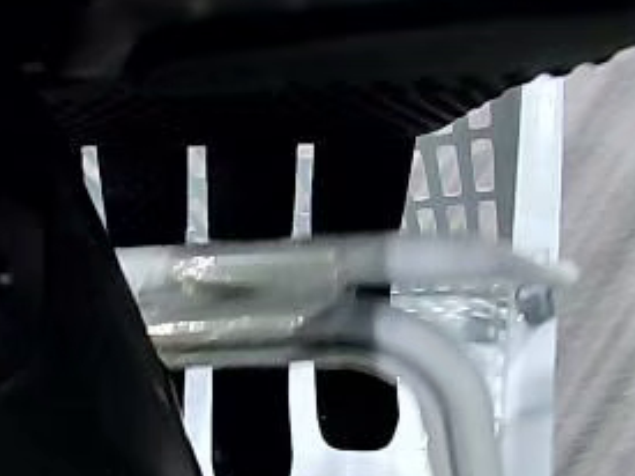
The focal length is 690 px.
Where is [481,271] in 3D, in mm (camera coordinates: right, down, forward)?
(37, 8, 170)

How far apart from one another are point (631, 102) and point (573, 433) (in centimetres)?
35.2

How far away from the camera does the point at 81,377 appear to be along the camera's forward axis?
0.182 ft

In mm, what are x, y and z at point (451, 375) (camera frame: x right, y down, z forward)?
(21, 22, 114)

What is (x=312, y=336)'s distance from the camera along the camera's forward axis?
107 millimetres

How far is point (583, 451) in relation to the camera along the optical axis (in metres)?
0.63

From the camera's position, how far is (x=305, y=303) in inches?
4.16

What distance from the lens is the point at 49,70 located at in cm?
5.6

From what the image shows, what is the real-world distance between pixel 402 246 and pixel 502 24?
0.06 m

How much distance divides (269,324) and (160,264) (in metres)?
0.02

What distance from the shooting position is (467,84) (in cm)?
7.0

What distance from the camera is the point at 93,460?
58 mm

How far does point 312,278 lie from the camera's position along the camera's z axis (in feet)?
0.35

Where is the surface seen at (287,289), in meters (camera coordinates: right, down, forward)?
(-0.004, 0.008, 0.106)

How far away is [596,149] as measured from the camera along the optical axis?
79.2 centimetres
